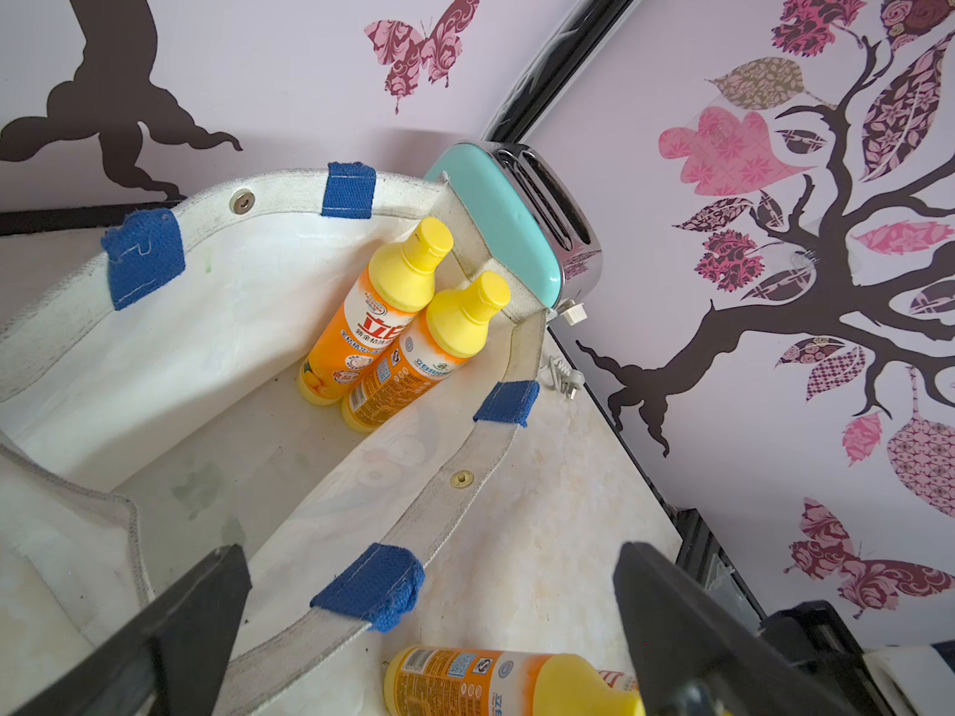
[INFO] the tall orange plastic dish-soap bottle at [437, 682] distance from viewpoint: 297 mm
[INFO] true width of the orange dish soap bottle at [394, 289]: 51 mm
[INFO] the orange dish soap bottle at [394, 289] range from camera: 293 mm
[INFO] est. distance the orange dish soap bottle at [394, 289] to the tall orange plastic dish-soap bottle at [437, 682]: 275 mm
